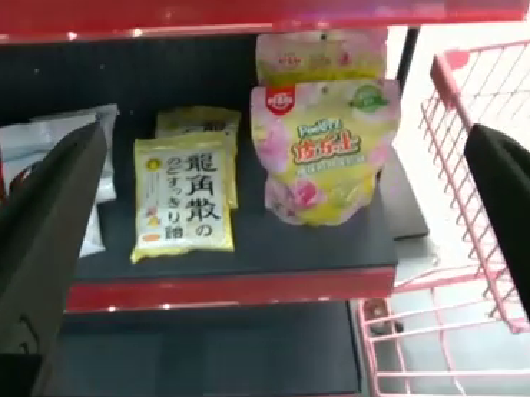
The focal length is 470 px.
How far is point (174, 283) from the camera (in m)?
0.59
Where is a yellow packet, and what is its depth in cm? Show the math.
Position in the image: (181, 162)
Edge pixels: (137, 199), (226, 193)
Span in the image = √((226 - 137)² + (199 - 193)²) = 89 px
True span ≈ 12.0 cm
Distance = focal length × true span / span in the image = 470 × 12.0 / 89 = 63.4 cm
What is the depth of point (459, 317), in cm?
101.7
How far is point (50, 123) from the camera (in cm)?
67.0
